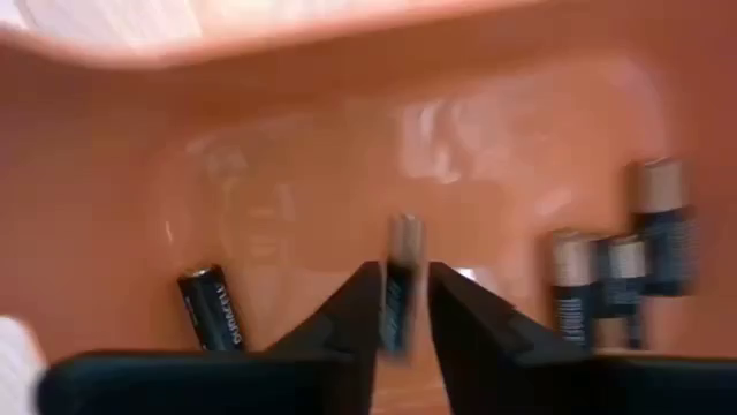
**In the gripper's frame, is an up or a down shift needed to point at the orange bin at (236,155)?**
up

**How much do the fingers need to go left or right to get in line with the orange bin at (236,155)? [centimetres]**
5.8 to the left

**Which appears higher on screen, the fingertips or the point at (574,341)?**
the fingertips

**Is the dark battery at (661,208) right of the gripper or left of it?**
right

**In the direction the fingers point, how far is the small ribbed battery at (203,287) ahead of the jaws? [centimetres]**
1.9

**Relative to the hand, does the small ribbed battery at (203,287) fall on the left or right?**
left

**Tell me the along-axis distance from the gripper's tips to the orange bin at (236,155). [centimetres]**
3.5

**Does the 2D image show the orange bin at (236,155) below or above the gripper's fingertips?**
above

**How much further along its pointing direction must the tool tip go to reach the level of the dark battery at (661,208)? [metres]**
0.028

